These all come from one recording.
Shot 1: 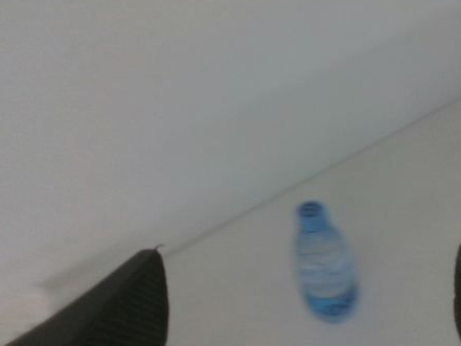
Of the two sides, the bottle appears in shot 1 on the right.
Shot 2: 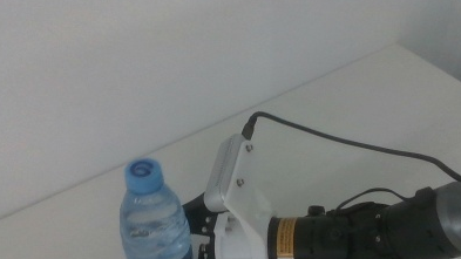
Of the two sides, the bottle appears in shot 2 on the left.
